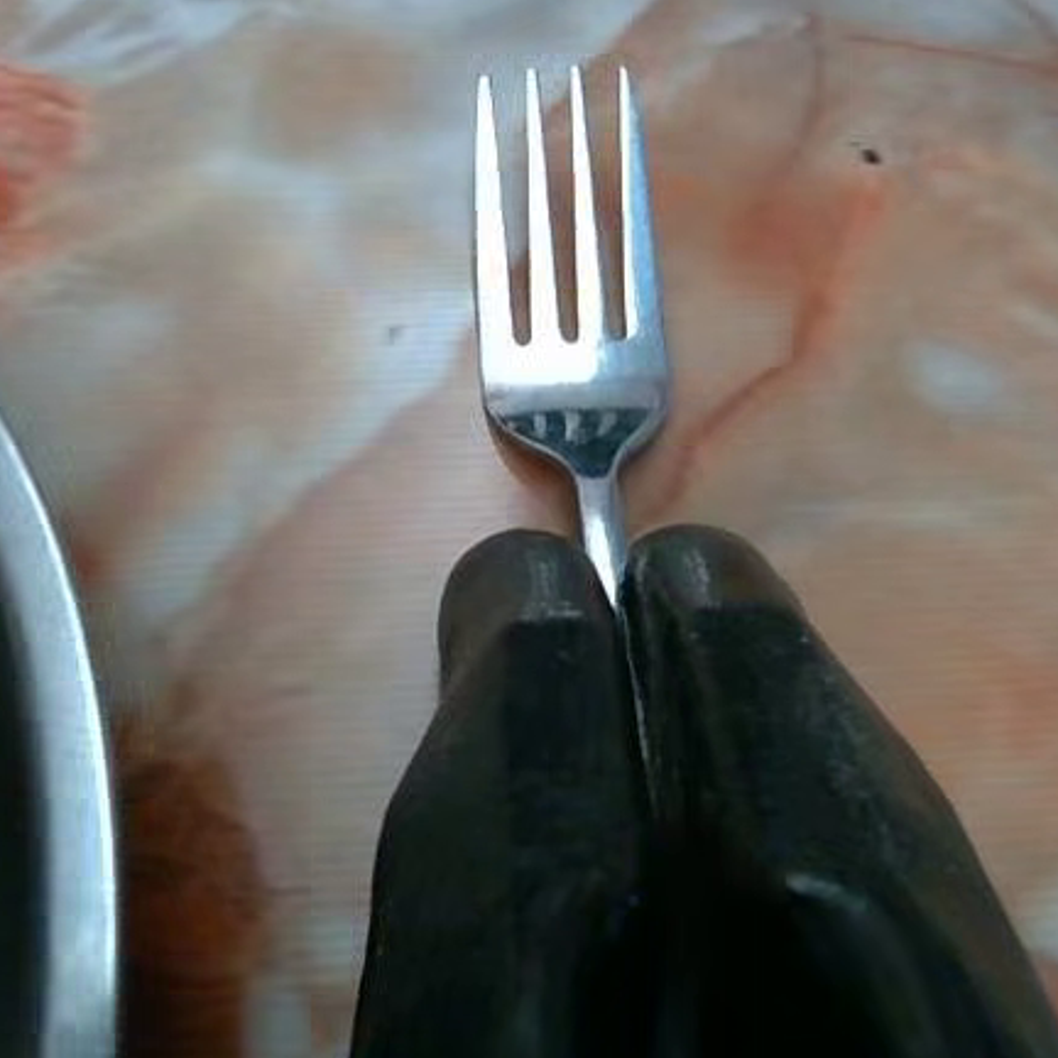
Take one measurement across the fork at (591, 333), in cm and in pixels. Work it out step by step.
True size ≈ 2.4 cm
Opposite edges: (477, 344), (663, 327)
Size in pixels = √((663 - 477)² + (344 - 327)²) = 187 px
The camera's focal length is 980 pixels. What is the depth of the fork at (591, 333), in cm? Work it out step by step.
Depth = focal length · true size / size in pixels = 980 · 2.4 / 187 = 12.6 cm
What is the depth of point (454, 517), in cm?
11.1
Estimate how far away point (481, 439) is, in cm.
11.4
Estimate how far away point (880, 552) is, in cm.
10.9
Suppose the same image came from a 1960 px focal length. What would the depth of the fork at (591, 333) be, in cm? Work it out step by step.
Depth = focal length · true size / size in pixels = 1960 · 2.4 / 187 = 25.2 cm
